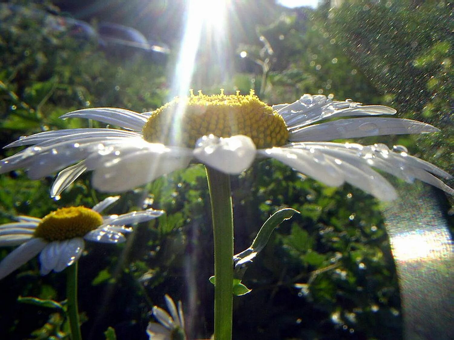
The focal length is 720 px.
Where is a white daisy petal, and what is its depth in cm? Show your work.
Position in the image: (358, 129)
Opposite edges: (290, 134), (436, 128)
Size in the image = √((436 - 290)² + (134 - 128)²) = 146 px
Physical size ≈ 1.7 cm
Distance = focal length × physical size / size in the image = 720 × 1.7 / 146 = 8.4 cm
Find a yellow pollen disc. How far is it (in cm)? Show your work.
Position in the image: (215, 120)
Opposite edges: (145, 124), (284, 121)
Size in the image = √((284 - 145)² + (124 - 121)²) = 139 px
Physical size ≈ 1.7 cm
Distance = focal length × physical size / size in the image = 720 × 1.7 / 139 = 8.8 cm
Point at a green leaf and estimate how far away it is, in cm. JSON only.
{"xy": [271, 227], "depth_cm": 7.8}
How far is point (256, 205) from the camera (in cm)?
12.2
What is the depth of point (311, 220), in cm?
12.4
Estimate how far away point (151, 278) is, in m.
0.109
